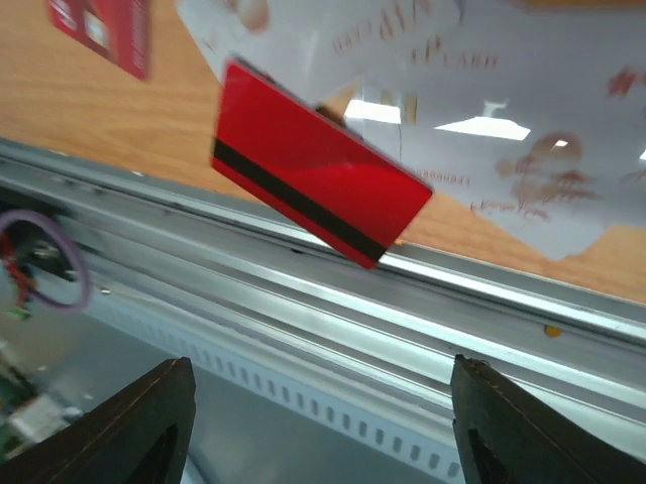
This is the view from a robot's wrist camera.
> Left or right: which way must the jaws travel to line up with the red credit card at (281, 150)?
Confirmed: left.
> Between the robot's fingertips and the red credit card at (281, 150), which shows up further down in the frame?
The robot's fingertips are further down in the frame.
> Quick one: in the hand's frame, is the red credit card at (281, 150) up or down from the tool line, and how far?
Move 3.6 cm up.
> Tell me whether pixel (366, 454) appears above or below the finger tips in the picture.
In the picture, pixel (366, 454) is below the finger tips.
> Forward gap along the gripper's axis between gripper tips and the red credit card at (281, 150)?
Still 8.1 cm.
